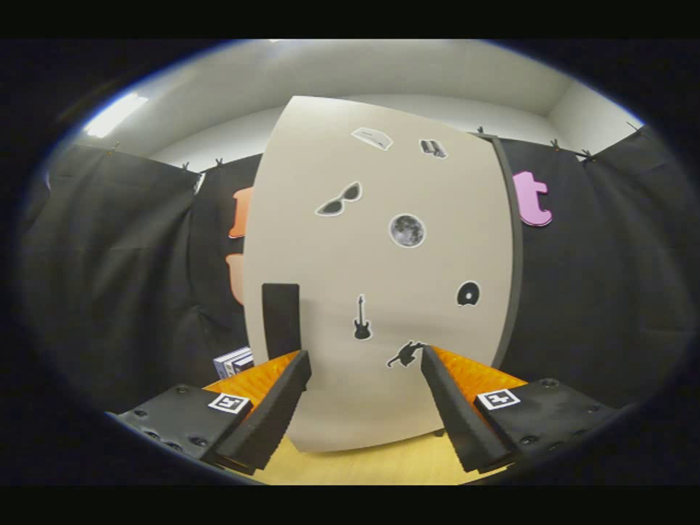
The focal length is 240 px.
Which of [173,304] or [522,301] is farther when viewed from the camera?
[173,304]

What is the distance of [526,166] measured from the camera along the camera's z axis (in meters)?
0.71

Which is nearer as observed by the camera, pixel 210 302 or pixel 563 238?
pixel 563 238

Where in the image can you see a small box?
[238,364]

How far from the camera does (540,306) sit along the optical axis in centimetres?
68.2

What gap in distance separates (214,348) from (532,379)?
62.72 inches

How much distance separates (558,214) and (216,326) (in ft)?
5.66

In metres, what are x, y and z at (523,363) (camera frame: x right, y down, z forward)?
(0.695, 0.463, 0.690)

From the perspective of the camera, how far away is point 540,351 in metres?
0.67

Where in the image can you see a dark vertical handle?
(281,319)

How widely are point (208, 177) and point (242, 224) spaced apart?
537 mm

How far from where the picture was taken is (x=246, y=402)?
7.6 centimetres

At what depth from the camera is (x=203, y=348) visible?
1.06 metres

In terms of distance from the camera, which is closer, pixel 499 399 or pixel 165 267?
pixel 499 399

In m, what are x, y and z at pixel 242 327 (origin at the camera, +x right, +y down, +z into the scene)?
(-0.546, 0.364, 1.078)

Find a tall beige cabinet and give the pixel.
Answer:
(378, 277)

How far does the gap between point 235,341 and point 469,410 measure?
1.27m

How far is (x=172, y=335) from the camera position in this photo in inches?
37.66

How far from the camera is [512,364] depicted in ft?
2.32

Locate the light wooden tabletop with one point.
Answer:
(361,466)

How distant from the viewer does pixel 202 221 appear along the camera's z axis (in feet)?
3.81
